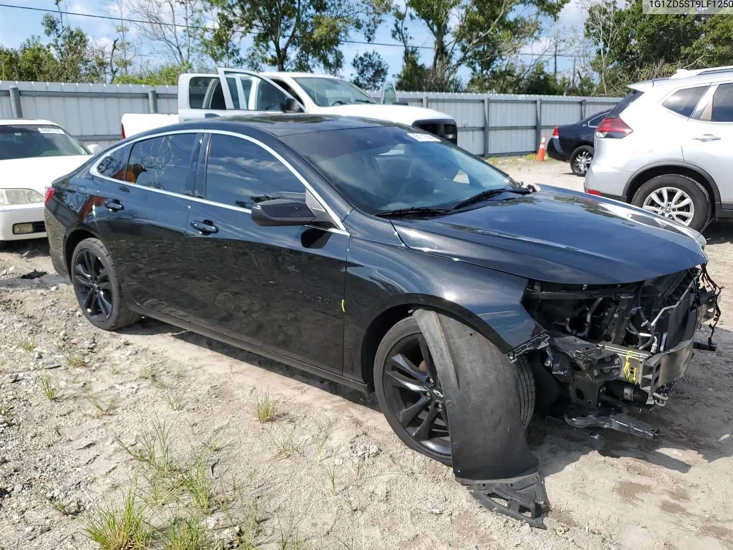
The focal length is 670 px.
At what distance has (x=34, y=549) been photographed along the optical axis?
2732 millimetres

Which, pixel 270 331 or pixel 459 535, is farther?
pixel 270 331

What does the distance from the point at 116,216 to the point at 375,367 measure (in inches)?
97.8

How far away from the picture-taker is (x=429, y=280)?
124 inches

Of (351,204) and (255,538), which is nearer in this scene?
(255,538)

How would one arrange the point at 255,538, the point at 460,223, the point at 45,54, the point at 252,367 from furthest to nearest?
the point at 45,54 > the point at 252,367 > the point at 460,223 > the point at 255,538

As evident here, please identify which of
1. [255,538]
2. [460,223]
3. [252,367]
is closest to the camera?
[255,538]

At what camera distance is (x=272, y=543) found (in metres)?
2.76

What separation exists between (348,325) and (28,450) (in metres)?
1.82

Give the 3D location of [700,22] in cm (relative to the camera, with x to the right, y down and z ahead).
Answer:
(1790, -1353, 3625)

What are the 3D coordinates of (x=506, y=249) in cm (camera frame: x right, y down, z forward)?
(65, -12, 310)

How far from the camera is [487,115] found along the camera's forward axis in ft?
70.5

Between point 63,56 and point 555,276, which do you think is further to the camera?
point 63,56

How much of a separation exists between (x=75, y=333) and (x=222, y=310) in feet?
6.12

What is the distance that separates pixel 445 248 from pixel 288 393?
1.59m

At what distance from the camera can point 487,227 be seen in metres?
3.38

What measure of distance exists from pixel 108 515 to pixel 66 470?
712 mm

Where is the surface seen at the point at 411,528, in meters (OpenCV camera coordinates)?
(0.19, 1.08, 2.87)

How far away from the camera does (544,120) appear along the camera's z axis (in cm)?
2363

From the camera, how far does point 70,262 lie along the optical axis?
18.2ft

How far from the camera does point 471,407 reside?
3025mm

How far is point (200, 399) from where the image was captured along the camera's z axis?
4178 millimetres

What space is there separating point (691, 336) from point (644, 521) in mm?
957
